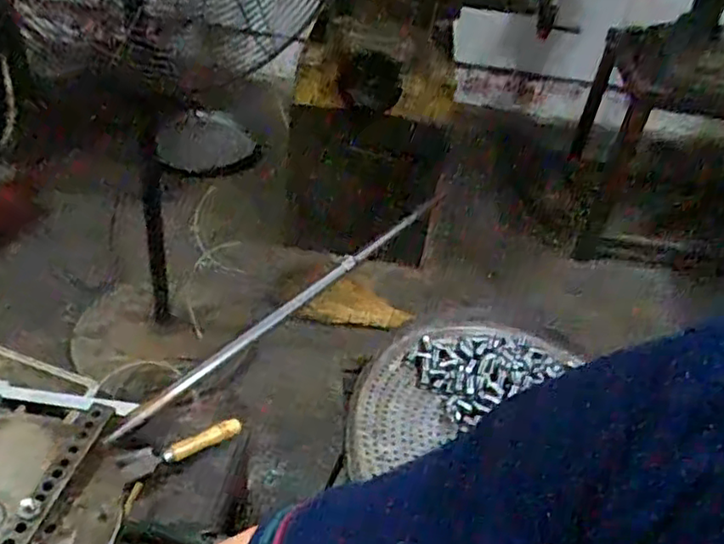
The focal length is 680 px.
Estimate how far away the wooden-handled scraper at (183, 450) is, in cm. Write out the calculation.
Edge pixels: (119, 469), (242, 428)
True span ≈ 13.5 cm
Apparent span = √((242 − 119)² + (469 − 428)²) = 130 px
Distance from the camera = focal length × true span ÷ apparent span = 680 × 13.5 ÷ 130 = 70.6 cm
